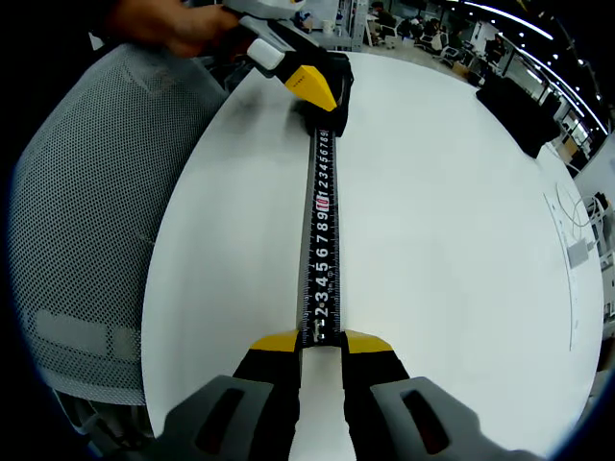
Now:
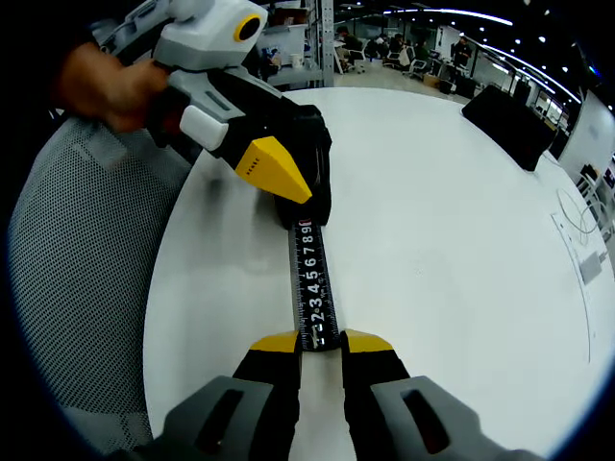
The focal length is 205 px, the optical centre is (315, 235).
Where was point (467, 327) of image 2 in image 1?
[453, 237]
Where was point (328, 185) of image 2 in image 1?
[346, 107]
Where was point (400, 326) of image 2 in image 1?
[395, 216]
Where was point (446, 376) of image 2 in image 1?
[434, 272]
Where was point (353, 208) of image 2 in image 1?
[365, 134]
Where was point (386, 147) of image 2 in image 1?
[399, 102]
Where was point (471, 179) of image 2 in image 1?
[470, 140]
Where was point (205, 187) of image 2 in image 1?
[241, 109]
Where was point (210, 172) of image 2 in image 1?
[246, 98]
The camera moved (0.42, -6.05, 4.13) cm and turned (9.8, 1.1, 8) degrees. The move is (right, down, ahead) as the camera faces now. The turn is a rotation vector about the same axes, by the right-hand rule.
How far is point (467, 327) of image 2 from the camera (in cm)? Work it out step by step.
Same point in image 1: (453, 237)
Lens distortion: too large to triangulate
Depth by eye ≈ 11.5 cm
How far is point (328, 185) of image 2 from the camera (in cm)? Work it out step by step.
Same point in image 1: (346, 107)
Lens distortion: too large to triangulate
Depth by eye ≈ 15.1 cm
